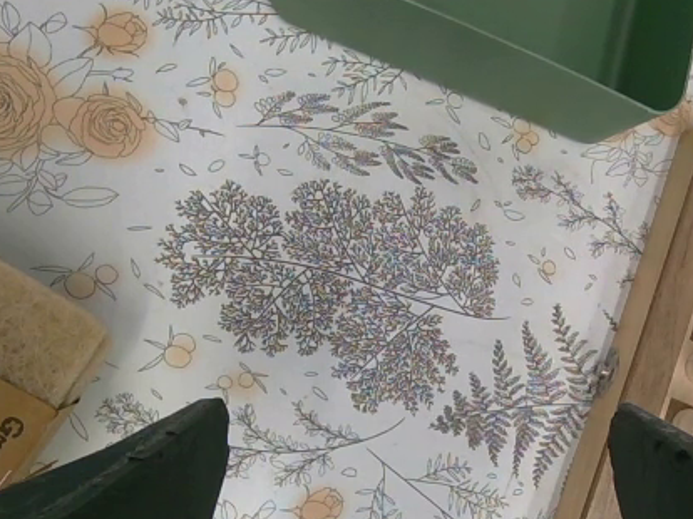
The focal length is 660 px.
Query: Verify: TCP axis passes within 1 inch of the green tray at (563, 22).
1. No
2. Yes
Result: 1. No
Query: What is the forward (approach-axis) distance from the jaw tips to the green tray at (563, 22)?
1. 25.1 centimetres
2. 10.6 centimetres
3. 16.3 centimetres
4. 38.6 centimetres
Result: 1. 25.1 centimetres
